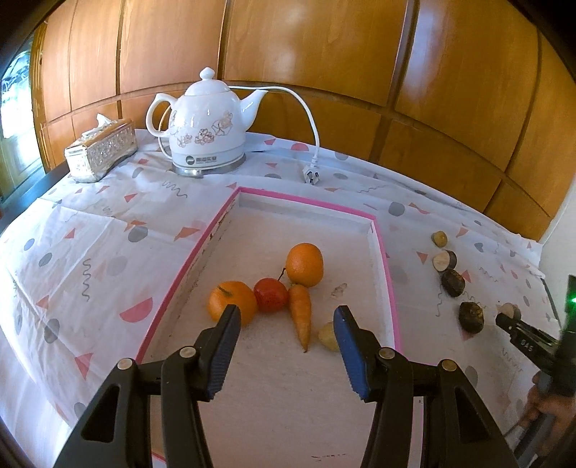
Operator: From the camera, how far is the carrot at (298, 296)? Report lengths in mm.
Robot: 182
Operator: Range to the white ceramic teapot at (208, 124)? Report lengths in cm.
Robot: 29.9
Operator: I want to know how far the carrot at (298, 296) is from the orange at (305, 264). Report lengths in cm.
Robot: 2.9
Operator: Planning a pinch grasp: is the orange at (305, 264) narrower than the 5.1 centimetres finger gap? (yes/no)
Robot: Yes.
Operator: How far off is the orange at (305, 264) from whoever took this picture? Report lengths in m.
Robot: 0.192
